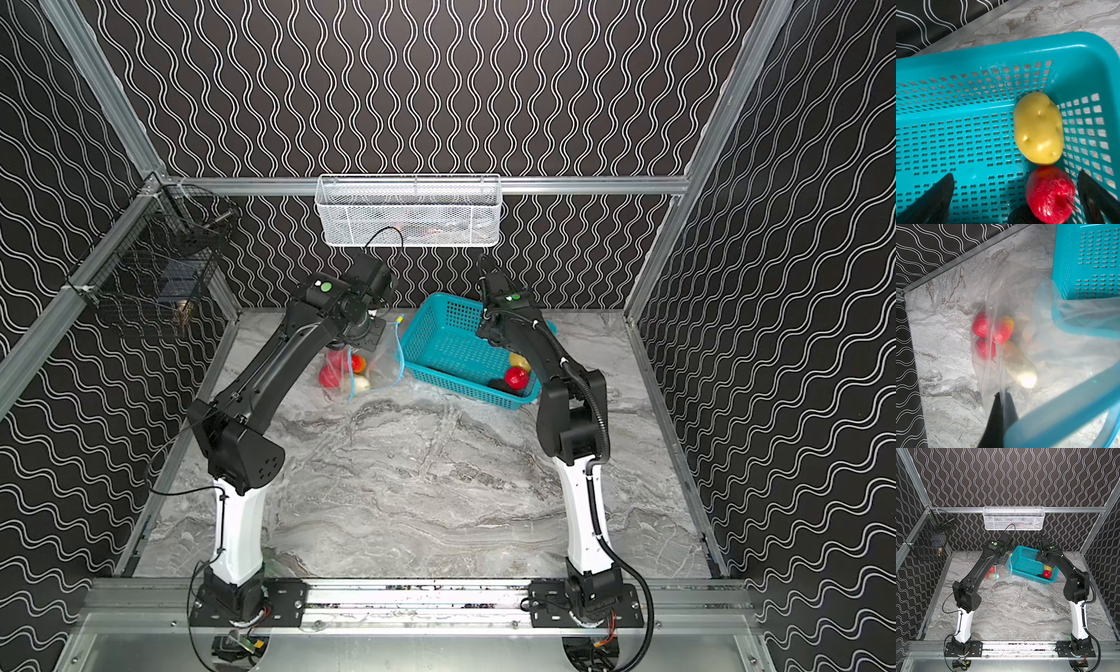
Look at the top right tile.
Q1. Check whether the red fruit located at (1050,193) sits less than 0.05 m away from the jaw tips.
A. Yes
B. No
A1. B. No

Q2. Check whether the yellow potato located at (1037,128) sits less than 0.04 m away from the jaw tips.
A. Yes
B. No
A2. B. No

